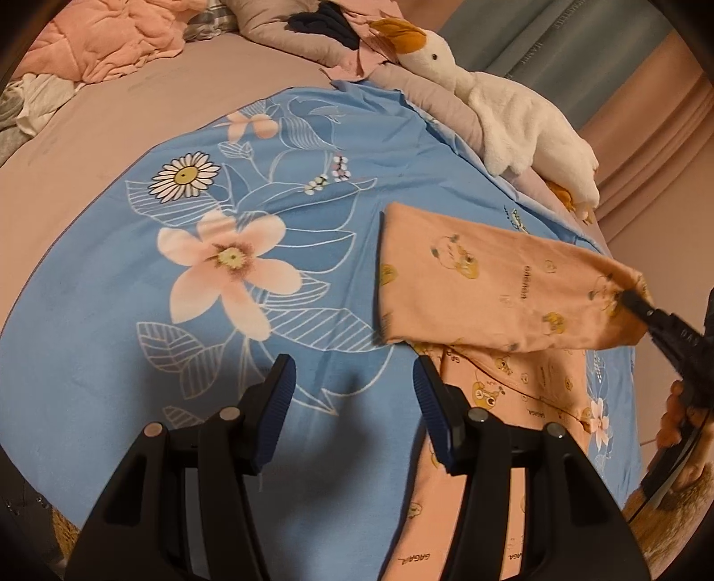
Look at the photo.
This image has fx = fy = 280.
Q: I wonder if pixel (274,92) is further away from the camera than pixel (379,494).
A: yep
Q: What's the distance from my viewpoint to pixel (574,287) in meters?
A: 0.193
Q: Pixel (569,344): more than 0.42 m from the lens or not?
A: nope
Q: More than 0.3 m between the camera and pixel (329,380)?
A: nope
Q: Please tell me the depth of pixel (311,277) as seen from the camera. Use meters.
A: 0.196
